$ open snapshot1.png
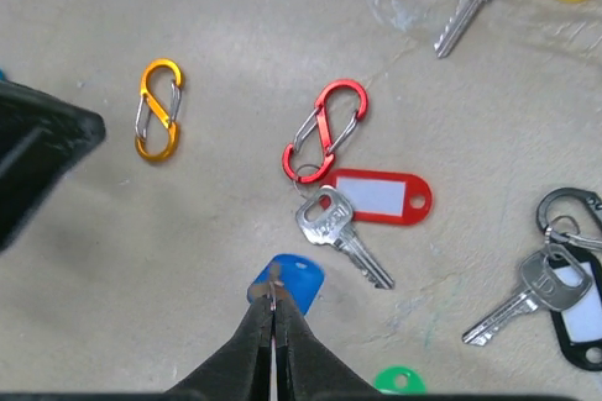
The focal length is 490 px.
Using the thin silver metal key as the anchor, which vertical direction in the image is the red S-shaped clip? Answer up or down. up
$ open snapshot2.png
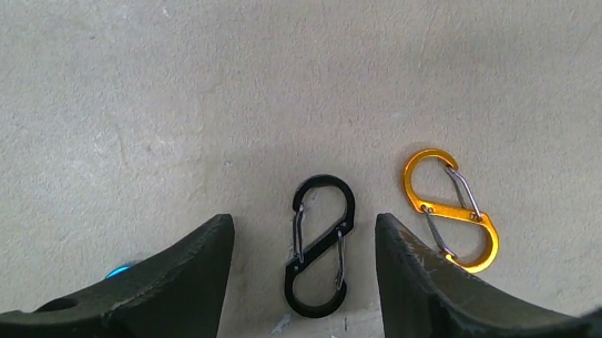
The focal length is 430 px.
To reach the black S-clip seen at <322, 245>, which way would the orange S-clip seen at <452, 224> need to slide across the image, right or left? left
